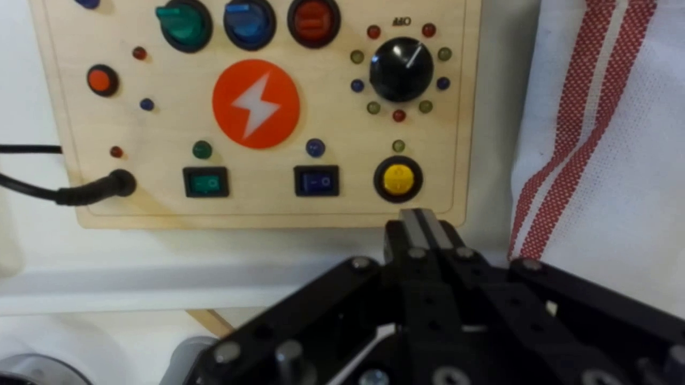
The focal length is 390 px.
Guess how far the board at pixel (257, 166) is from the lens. 18.6 cm.
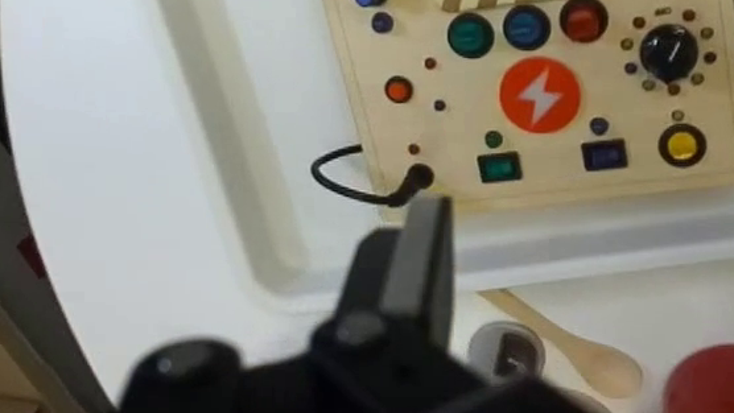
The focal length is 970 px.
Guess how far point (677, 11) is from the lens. 42.1 cm.
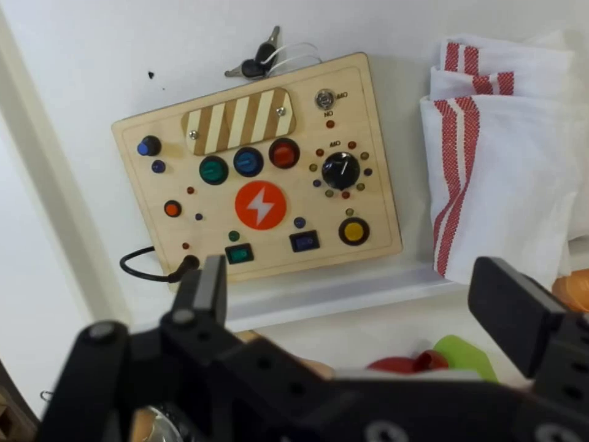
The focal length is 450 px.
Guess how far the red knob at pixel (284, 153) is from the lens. 32.0 cm.
